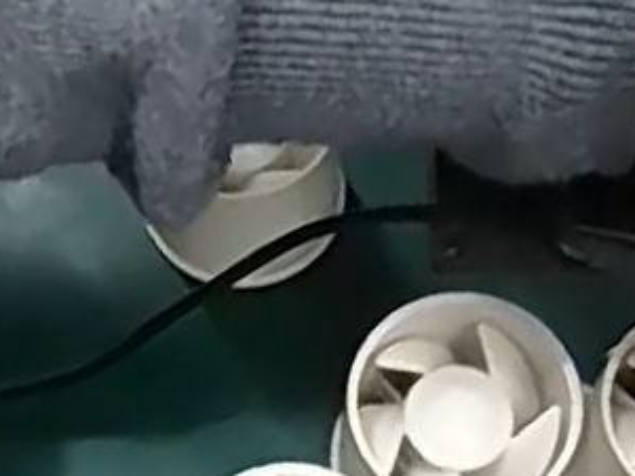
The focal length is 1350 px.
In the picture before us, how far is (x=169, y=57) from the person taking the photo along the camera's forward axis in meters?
0.208

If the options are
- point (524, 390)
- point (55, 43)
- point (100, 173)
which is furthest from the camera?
point (100, 173)

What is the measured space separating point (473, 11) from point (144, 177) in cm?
6.2

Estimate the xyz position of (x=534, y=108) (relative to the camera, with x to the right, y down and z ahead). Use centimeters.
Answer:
(3.5, -2.1, 21.9)

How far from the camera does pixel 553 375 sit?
0.302m

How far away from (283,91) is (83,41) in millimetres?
35

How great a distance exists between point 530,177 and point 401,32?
0.038 m

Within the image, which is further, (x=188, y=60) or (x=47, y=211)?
(x=47, y=211)

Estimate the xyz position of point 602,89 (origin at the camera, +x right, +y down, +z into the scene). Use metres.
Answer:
(0.044, -0.023, 0.211)

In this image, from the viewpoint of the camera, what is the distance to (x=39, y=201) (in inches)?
14.68

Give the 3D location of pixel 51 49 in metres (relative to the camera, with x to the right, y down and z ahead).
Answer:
(-0.041, -0.029, 0.207)

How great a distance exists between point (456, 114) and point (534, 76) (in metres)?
0.016

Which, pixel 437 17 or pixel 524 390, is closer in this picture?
pixel 437 17

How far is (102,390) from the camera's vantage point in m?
0.399

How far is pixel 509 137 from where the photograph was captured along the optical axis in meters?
0.228

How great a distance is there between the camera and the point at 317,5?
215 millimetres

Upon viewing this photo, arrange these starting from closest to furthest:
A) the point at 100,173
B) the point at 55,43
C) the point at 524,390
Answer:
the point at 55,43 < the point at 524,390 < the point at 100,173

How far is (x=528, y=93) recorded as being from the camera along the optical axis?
0.715 feet

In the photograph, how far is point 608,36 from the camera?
20.7 centimetres

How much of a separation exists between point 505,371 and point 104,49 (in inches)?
5.65

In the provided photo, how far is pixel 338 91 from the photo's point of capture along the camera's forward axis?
22.2 centimetres

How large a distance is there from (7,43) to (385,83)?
0.200ft
